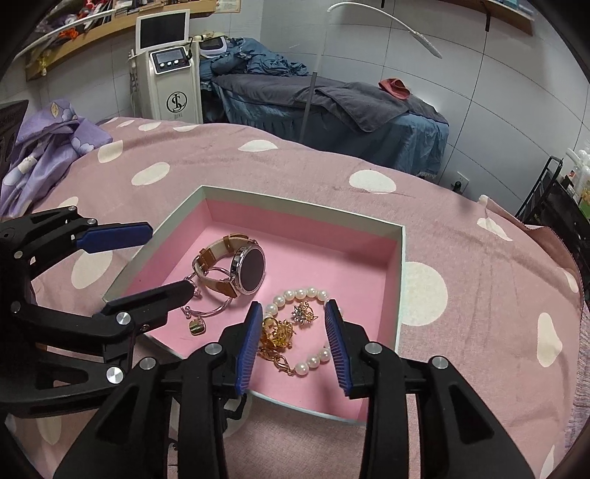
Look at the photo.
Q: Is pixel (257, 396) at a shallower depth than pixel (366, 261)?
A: Yes
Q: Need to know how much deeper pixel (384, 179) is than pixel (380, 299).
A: Roughly 12.8 centimetres.
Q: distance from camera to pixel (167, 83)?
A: Roughly 86.9 centimetres from the viewpoint.
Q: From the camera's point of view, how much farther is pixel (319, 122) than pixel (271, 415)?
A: It's 57.6 centimetres deeper.
